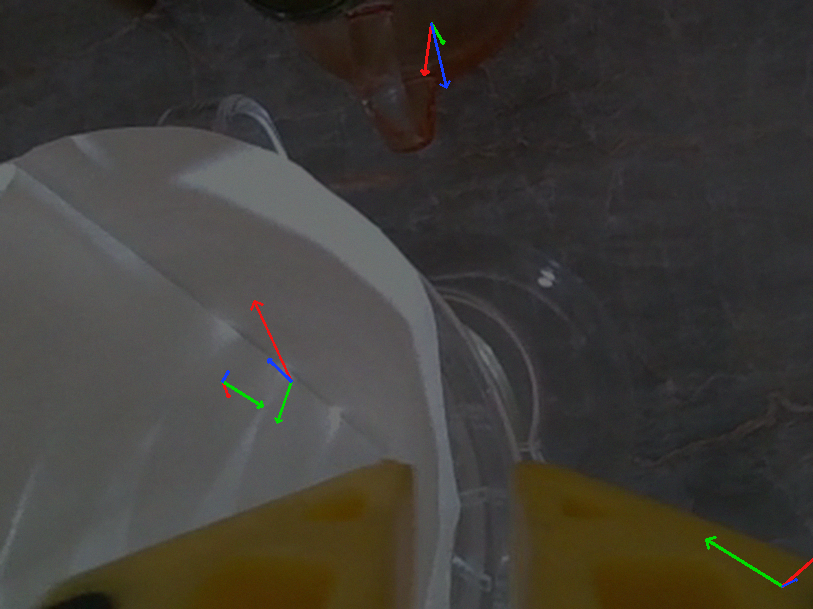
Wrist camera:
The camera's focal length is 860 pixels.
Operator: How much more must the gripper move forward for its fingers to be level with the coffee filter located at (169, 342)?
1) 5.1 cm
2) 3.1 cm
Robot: 1) 5.1 cm
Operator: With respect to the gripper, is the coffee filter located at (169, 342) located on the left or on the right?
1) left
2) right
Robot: 1) left
